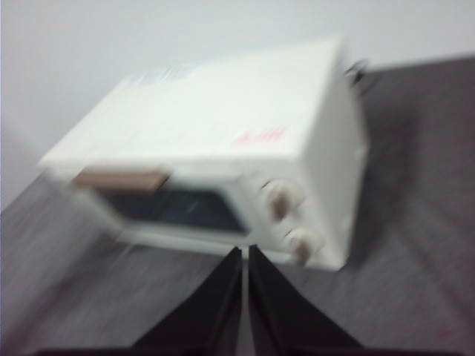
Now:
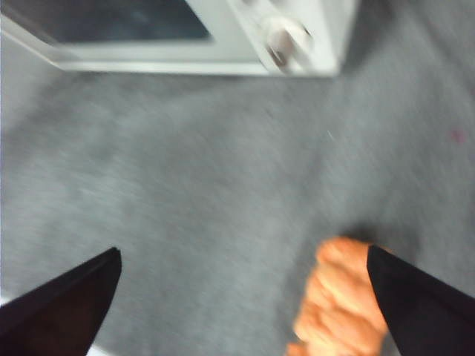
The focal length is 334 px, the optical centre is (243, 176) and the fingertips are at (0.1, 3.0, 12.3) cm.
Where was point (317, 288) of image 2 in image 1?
out of view
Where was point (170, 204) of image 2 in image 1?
out of view
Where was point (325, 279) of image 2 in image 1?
out of view
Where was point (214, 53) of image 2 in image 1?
[246, 241]
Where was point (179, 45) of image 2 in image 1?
[219, 231]
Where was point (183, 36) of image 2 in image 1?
[222, 227]
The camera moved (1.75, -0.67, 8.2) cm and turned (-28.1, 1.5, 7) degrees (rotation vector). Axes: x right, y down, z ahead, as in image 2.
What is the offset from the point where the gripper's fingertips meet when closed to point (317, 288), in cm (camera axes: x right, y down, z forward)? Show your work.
Match in image 1: out of view, so can't triangulate
Depth ≈ 23.3 cm
Right of the camera = (x - centre x) × depth / focal length = (317 - 243) × 23.3 / 334 = 5.2 cm
Down from the camera = (y - centre y) × depth / focal length = (288 - 176) × 23.3 / 334 = 7.8 cm
From the fingertips = (right, down, depth) - fingertips = (5.2, 7.8, 23.3) - (0.1, 3.0, 12.3) = (5.1, 4.8, 11.0) cm
Between the fingers? no
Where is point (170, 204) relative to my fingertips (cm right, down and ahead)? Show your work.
Match in image 1: out of view, so can't triangulate
Depth ≈ 33.6 cm
Right of the camera = (x - centre x) × depth / focal length = (170 - 243) × 33.6 / 334 = -7.3 cm
Down from the camera = (y - centre y) × depth / focal length = (204 - 176) × 33.6 / 334 = 2.8 cm
From the fingertips = (right, down, depth) - fingertips = (-7.3, 2.8, 33.6) - (0.1, 3.0, 12.3) = (-7.4, -0.2, 21.3) cm
Between the fingers? no
